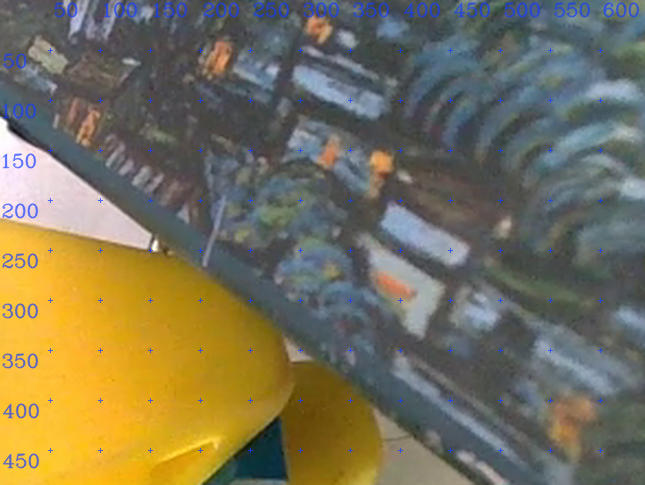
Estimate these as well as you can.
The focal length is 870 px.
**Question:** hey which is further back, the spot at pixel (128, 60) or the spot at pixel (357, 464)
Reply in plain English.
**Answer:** The spot at pixel (357, 464) is the farther one.

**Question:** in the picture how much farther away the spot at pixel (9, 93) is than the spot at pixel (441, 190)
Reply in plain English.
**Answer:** By about 1.7 in.

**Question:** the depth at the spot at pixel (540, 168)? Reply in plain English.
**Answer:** About 2.0 in.

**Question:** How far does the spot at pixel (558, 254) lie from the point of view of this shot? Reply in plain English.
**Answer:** Roughly 1.9 in.

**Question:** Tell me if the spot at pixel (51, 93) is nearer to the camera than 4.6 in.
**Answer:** Yes.

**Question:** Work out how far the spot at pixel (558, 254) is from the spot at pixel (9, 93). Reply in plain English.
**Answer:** Around 2.9 in.

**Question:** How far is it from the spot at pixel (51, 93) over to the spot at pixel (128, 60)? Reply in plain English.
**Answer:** Close to 0.6 in.

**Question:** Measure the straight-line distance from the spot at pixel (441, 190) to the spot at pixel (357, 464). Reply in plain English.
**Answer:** Approximately 2.3 in.

